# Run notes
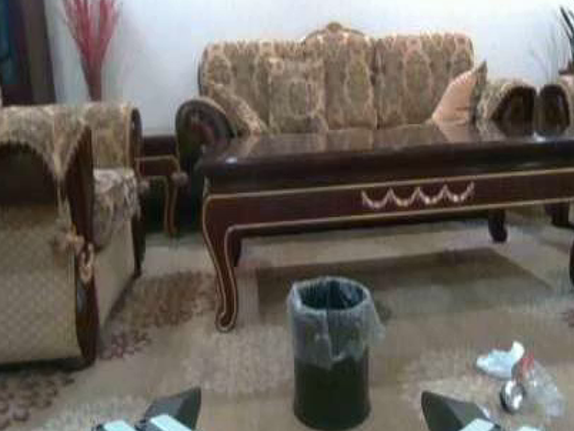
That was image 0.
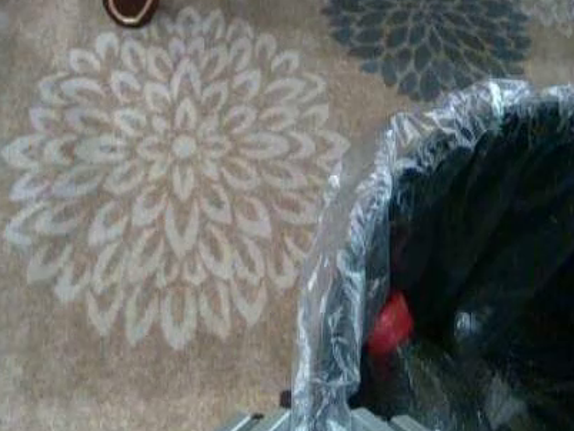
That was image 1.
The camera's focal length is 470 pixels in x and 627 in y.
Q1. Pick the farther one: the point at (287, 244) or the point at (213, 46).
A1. the point at (213, 46)

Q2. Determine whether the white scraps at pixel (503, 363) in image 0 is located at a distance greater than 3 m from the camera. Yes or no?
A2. no

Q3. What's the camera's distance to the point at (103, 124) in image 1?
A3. 0.63 m

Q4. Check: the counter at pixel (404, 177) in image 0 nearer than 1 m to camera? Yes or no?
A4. no

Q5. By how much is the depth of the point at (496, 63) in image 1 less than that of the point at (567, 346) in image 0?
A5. 0.78 m

